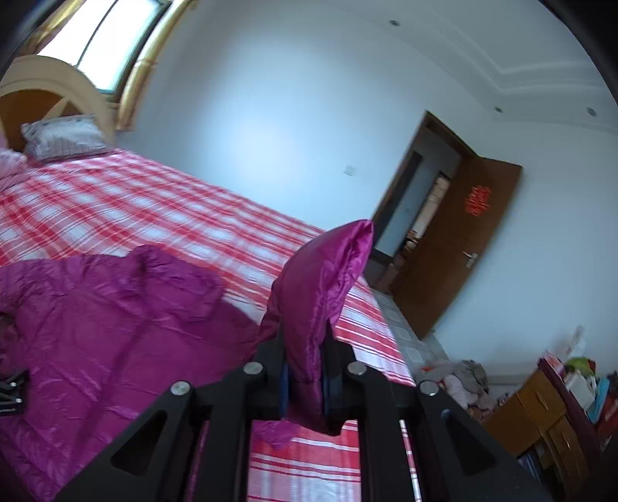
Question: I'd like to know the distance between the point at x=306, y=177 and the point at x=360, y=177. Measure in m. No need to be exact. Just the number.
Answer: 0.5

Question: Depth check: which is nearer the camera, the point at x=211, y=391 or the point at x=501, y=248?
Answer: point at x=211, y=391

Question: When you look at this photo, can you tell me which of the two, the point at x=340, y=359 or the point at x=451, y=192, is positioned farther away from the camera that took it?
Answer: point at x=451, y=192

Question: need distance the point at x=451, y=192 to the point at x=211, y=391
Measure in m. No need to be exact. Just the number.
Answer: 2.9

